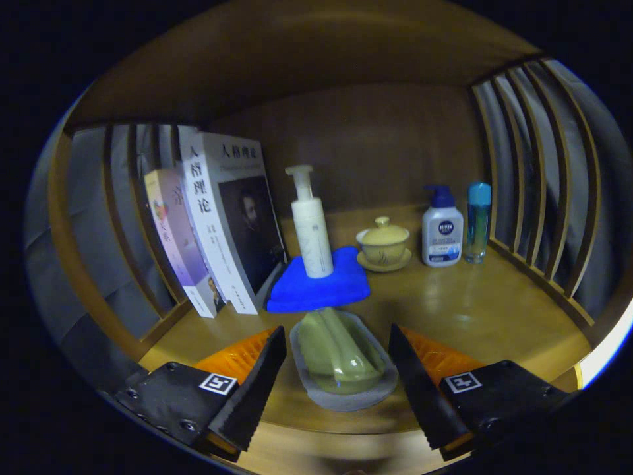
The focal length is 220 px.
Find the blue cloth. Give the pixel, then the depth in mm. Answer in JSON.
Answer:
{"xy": [319, 289], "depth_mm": 263}

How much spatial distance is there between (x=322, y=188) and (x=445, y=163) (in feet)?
0.738

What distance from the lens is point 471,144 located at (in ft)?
0.908

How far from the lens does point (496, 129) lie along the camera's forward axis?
0.694 ft

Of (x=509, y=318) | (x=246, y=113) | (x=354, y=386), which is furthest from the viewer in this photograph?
(x=246, y=113)

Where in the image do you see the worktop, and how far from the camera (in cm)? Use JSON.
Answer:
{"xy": [474, 303], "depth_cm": 19.0}

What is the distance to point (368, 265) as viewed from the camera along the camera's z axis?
1.020 feet

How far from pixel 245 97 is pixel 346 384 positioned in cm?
45.1

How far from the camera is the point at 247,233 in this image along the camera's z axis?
0.282 m

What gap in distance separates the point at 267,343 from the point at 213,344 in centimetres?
15.5

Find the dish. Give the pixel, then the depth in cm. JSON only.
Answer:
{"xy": [343, 359], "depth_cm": 12.1}

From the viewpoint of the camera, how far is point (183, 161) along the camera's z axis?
20.6 cm

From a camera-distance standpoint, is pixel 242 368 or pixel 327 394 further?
pixel 327 394

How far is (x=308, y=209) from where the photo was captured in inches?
11.27

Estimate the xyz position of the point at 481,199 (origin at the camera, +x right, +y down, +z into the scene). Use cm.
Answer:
(22.6, -6.5, 23.3)

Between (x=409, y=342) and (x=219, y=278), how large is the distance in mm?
235

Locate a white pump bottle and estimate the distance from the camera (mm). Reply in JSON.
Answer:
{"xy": [311, 227], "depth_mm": 291}

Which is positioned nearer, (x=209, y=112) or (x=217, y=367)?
(x=217, y=367)

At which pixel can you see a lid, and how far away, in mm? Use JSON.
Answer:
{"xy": [383, 238], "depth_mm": 292}

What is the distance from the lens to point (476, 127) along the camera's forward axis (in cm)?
25.9

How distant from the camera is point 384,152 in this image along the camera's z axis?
0.326 meters

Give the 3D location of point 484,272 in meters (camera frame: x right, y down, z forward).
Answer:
(0.243, 0.057, 0.240)
